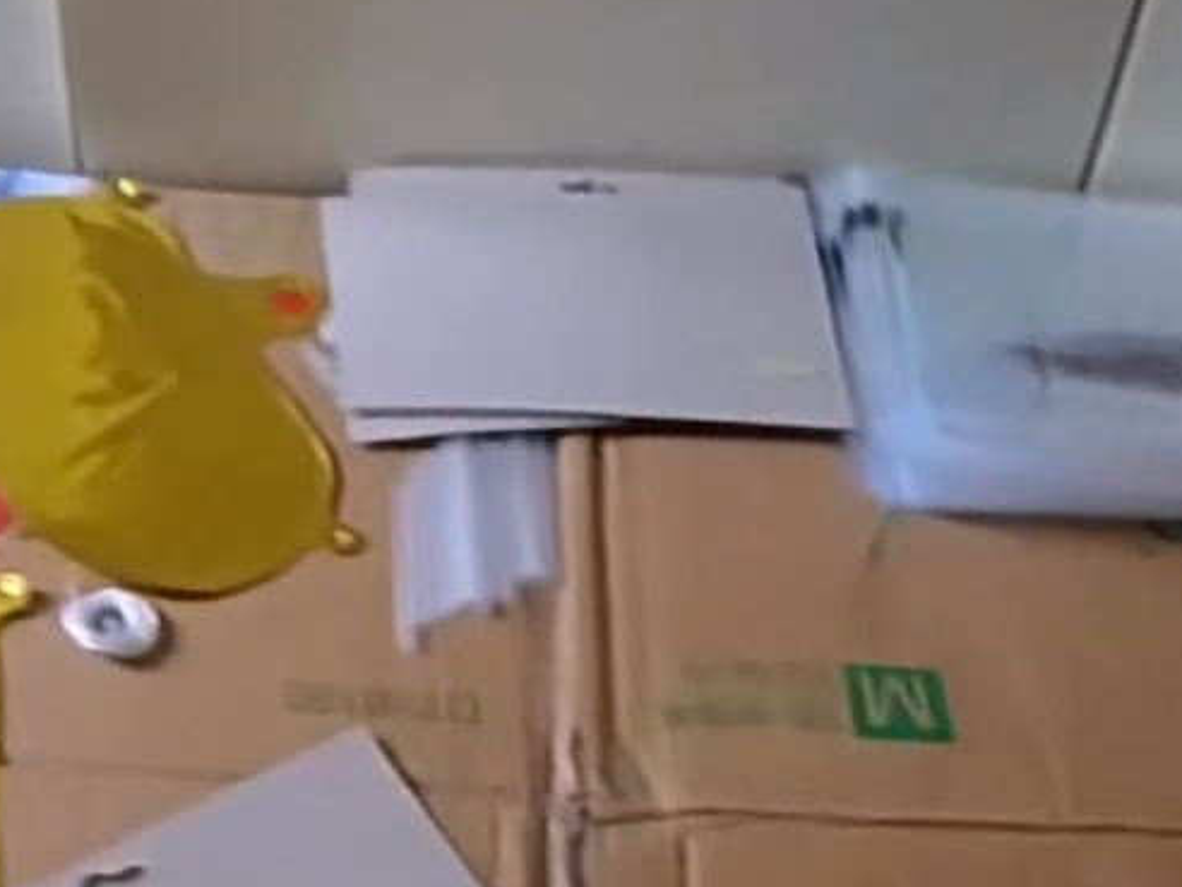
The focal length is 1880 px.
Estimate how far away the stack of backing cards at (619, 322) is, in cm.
78.4
